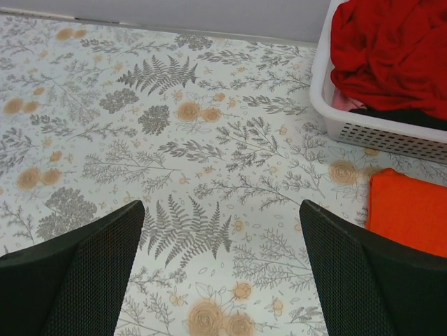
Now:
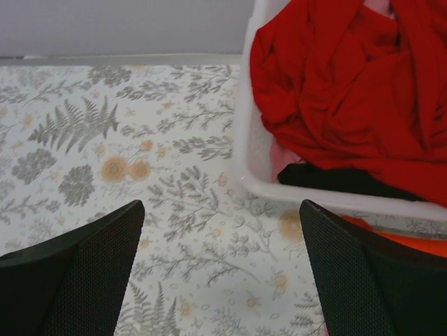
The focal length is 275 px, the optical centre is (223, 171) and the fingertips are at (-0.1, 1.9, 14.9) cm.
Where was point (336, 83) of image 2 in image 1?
[402, 45]
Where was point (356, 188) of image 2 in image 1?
[411, 121]
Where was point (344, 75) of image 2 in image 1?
[410, 38]
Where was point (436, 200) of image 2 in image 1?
out of view
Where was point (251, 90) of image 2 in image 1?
[329, 46]
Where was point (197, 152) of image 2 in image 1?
[263, 107]
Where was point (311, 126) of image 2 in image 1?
[378, 75]
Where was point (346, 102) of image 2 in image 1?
[410, 57]
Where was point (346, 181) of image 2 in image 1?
[403, 116]
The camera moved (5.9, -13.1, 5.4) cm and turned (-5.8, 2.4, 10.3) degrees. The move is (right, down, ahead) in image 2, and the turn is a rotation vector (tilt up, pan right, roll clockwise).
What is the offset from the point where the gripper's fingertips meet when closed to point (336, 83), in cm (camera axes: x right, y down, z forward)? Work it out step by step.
In image 1: (402, 45)
Lens distortion: small
Without the rotation = (402, 45) rotated by (5.8, -2.4, -10.3) degrees = (368, -17)
Shift in y = -17 − 83 = -100 px
Pixels from centre = -17 − 171 = -188 px
Depth = (focal length × move down − pixels from centre × move ahead) / shift = (275 × (-13.1) − (-188) × 5.4) / (-100) = (-3602.5 − (-1015.2)) / (-100) = -2587.3 / (-100) = 25.9 cm
Right of the camera = (x − centre x) × depth / focal length = (336 − 223) × 25.9 / 275 = 10.6 cm
Down from the camera = (y − centre y) × depth / focal length = (83 − 171) × 25.9 / 275 = -8.3 cm
From the fingertips = (right, down, depth) − fingertips = (10.6, -8.3, 25.9) − (-0.1, 1.9, 14.9) = (10.7, -10.2, 11.0) cm
Between the fingers? no
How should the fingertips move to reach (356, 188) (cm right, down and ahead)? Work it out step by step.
In image 1: (411, 121)
Lens distortion: small
Without the rotation = (411, 121) rotated by (5.8, -2.4, -10.3) degrees = (386, 61)
Shift in y = 61 − 188 = -127 px
Pixels from centre = 61 − 171 = -110 px
Depth = (focal length × move down − pixels from centre × move ahead) / shift = (275 × (-13.1) − (-110) × 5.4) / (-127) = (-3602.5 − (-594)) / (-127) = -3008.5 / (-127) = 23.7 cm
Right of the camera = (x − centre x) × depth / focal length = (356 − 223) × 23.7 / 275 = 11.5 cm
Down from the camera = (y − centre y) × depth / focal length = (188 − 171) × 23.7 / 275 = 1.5 cm
From the fingertips = (right, down, depth) − fingertips = (11.5, 1.5, 23.7) − (-0.1, 1.9, 14.9) = (11.6, -0.4, 8.8) cm
Between the fingers? no
